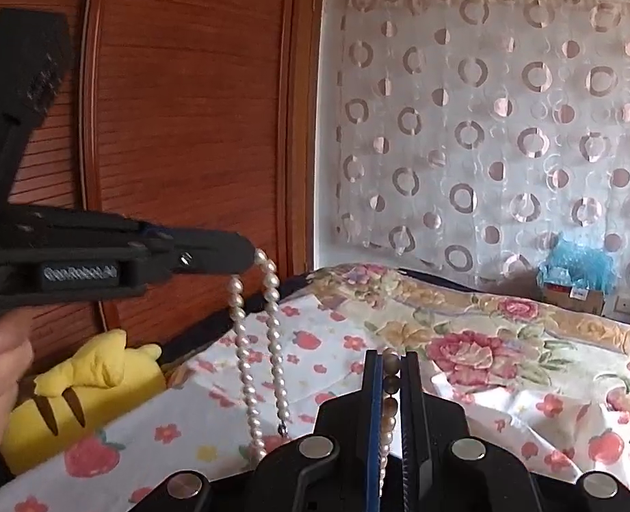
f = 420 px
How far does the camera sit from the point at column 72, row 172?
Around 0.826 m.
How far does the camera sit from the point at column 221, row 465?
Around 0.410 m.
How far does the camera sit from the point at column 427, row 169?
Around 2.042 m.
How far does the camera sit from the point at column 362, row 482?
Around 0.068 m.
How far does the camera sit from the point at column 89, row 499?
Around 0.344 m.
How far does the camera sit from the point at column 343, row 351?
Around 1.087 m.
